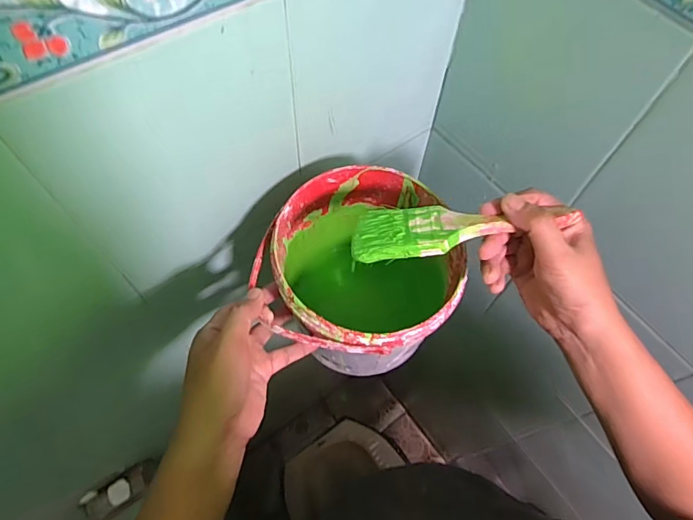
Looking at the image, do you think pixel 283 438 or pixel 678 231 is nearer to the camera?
pixel 678 231

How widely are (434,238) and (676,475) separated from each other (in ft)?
0.937

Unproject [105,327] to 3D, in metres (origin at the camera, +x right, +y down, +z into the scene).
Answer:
(-0.513, 0.144, 0.991)

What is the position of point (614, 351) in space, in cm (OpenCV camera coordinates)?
(21.6, 7.4, 37.0)

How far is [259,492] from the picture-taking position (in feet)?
4.328

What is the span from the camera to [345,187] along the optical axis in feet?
1.606

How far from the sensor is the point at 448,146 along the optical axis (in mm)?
602

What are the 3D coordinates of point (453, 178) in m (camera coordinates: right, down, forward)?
(0.145, -0.110, 0.626)

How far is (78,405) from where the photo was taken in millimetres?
968

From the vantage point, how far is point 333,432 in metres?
1.540

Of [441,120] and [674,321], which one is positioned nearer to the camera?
[674,321]

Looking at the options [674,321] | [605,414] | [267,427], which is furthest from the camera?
[267,427]

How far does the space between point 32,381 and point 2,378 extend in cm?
5.0

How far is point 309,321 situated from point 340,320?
0.700 ft

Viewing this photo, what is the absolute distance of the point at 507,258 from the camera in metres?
0.407

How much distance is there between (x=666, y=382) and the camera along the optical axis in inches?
14.61

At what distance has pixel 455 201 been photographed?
2.112 ft

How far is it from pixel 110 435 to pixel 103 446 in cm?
3.2

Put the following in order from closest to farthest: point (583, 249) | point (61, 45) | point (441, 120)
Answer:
1. point (61, 45)
2. point (583, 249)
3. point (441, 120)

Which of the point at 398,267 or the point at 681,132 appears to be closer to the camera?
the point at 681,132

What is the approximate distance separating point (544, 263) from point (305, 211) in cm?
24.5

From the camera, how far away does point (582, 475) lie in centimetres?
77.5

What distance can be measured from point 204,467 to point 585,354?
1.037 feet
